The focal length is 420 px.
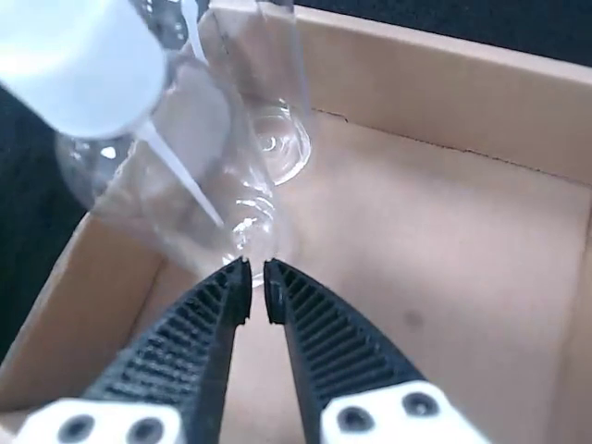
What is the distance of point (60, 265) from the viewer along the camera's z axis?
13.1 cm

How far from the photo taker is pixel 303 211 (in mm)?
176

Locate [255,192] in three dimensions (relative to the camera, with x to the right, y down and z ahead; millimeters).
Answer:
(-15, -10, 178)

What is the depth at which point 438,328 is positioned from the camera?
0.499 feet

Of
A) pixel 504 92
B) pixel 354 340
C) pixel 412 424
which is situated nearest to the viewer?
pixel 412 424

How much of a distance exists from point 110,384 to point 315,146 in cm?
12.8

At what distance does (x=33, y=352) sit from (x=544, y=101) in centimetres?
17.5

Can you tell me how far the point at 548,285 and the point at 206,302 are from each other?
121mm

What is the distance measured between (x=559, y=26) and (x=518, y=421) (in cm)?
16.3

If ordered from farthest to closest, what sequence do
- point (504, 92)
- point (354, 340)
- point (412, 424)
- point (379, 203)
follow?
point (379, 203) → point (504, 92) → point (354, 340) → point (412, 424)

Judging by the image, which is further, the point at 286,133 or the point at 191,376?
the point at 286,133

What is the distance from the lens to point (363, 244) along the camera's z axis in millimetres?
167

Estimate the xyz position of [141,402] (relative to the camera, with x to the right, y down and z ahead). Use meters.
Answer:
(-0.028, 0.035, 0.079)

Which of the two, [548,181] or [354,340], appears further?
[548,181]

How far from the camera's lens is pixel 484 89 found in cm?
13.5

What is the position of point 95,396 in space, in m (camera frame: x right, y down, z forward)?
(-0.038, 0.035, 0.082)

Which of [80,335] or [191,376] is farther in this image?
[80,335]

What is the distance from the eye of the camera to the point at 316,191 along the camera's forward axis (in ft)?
0.58

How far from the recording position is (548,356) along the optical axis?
14.3cm

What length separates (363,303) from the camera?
160mm

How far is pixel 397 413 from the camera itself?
75 millimetres

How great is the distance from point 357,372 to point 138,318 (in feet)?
0.38

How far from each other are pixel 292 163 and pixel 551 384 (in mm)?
125
